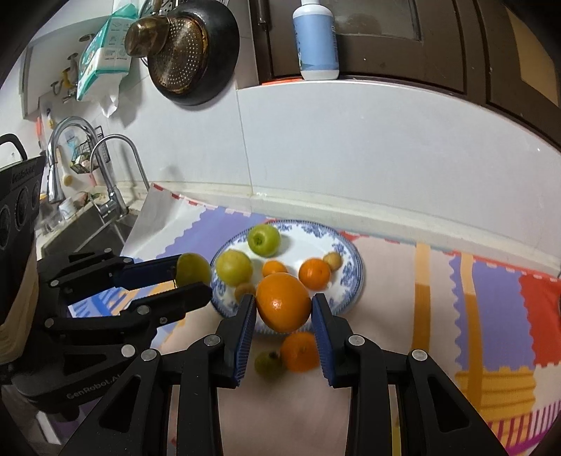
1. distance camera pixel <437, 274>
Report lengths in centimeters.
26.4
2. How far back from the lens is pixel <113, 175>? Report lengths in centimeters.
64.6
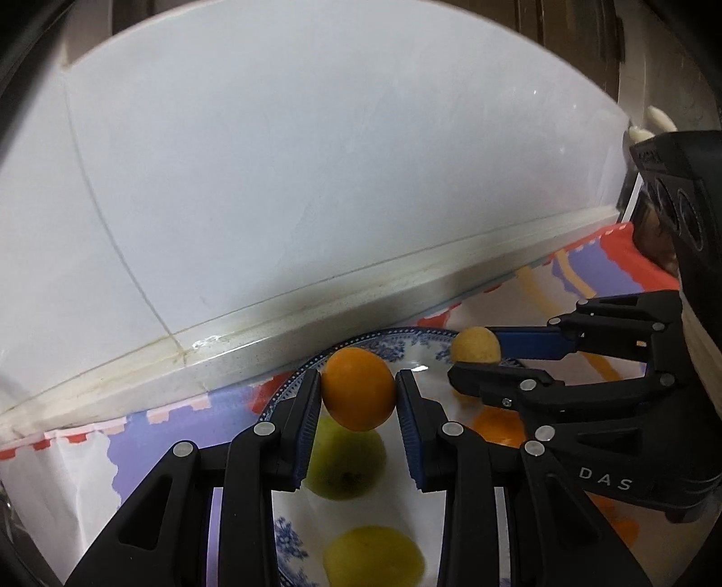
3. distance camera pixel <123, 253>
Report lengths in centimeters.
11.0
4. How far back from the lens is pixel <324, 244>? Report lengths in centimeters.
16.9
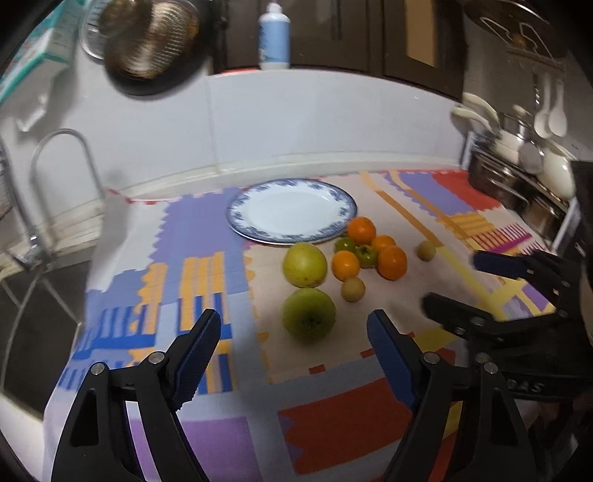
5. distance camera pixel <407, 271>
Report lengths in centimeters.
27.2
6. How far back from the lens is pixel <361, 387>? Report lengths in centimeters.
16.6
